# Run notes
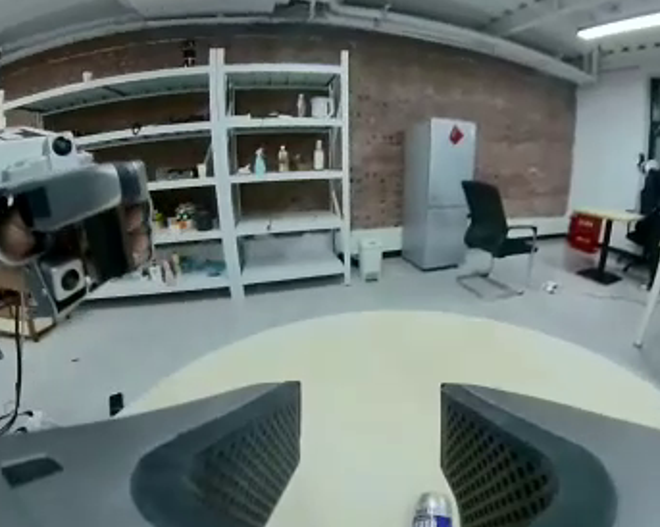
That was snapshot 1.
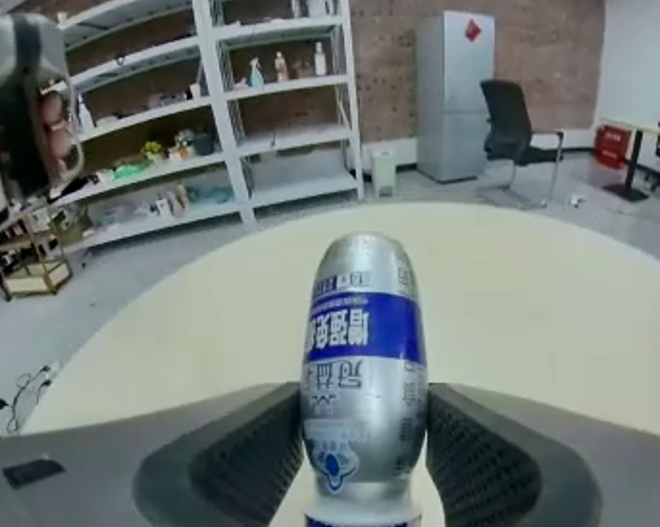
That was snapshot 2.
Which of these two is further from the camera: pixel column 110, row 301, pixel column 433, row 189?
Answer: pixel column 433, row 189
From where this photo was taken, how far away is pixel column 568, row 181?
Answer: ~2.35 meters
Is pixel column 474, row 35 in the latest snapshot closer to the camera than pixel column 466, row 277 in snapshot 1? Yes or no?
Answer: yes
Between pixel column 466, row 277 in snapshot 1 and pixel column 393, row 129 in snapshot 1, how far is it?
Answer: ~1.73 meters
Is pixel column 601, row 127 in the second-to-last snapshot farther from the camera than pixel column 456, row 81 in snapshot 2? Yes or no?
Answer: yes
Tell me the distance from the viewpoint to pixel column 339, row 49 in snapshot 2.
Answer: ~2.12 meters
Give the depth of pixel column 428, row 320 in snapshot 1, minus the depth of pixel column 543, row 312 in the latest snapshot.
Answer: 0.34 meters
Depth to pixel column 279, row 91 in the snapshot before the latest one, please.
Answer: ~2.49 meters
